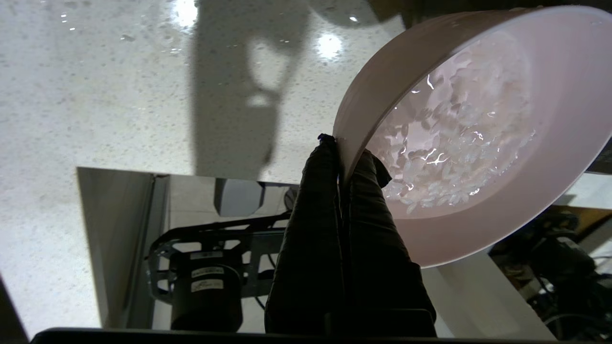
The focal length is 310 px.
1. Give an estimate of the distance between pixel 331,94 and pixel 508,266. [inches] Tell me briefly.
From pixel 331,94 to pixel 508,266 it is 23.8 in.
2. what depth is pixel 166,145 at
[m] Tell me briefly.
Pixel 166,145 has a depth from the camera of 0.335 m.
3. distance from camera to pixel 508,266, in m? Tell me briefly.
Along the camera's viewing axis, pixel 508,266 is 0.683 m out.
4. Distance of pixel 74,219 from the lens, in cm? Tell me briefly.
The distance from the camera to pixel 74,219 is 36.6 cm.
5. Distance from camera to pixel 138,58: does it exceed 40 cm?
no
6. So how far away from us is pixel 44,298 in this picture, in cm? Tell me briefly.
Seen from the camera, pixel 44,298 lies at a depth of 44.1 cm.
